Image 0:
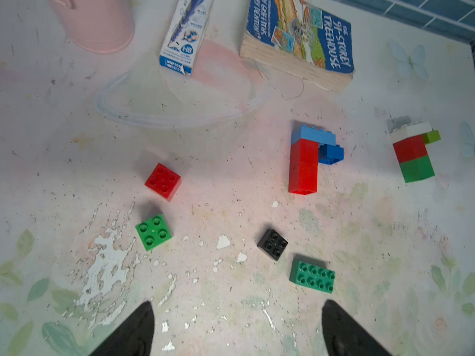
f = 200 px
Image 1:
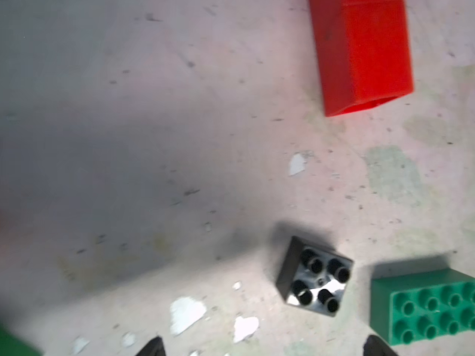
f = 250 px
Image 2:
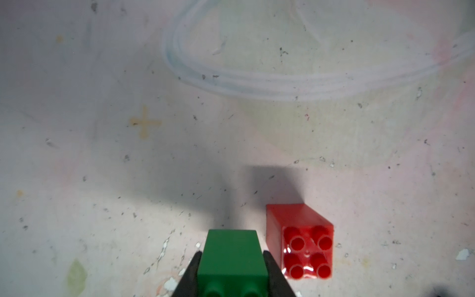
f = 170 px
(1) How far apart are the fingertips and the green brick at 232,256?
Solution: 0.018 meters
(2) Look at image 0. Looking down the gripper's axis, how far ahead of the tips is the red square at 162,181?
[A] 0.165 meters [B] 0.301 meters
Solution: A
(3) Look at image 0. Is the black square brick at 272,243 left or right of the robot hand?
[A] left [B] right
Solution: B
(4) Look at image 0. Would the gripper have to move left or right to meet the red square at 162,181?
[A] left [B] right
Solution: A
